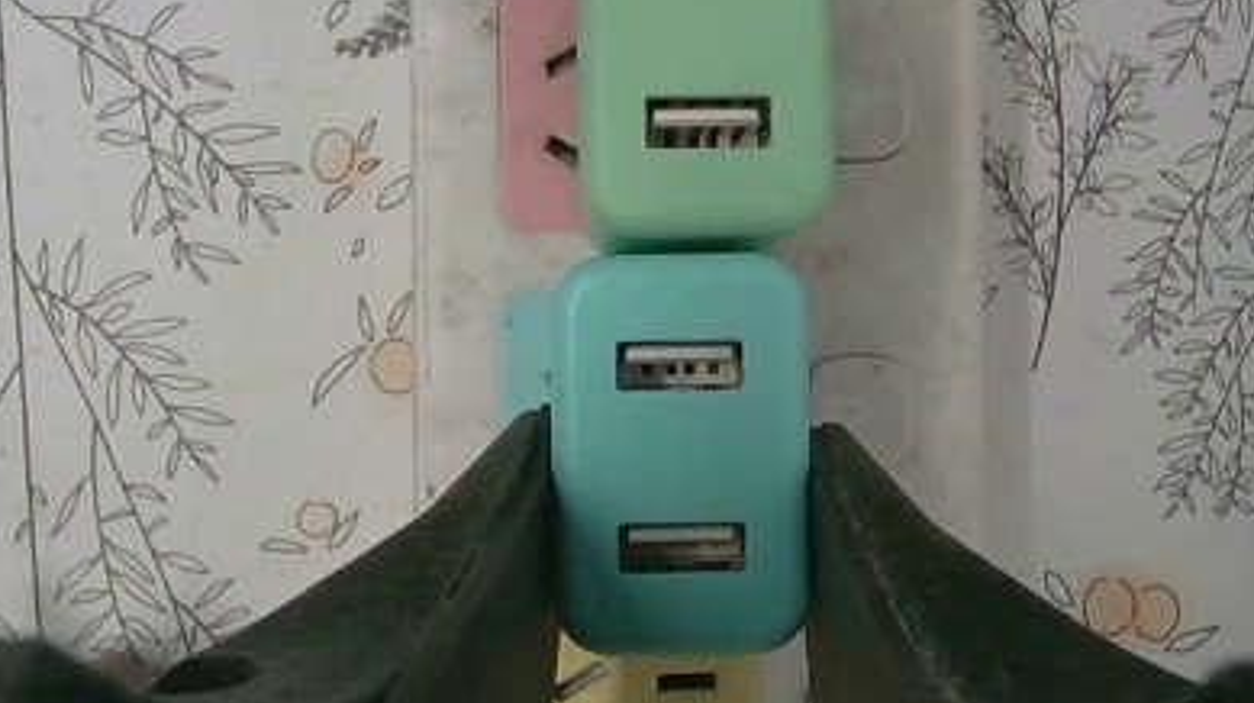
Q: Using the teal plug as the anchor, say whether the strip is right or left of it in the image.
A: Right
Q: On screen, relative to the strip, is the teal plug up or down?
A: Down
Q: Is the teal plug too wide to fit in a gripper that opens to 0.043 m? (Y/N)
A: N
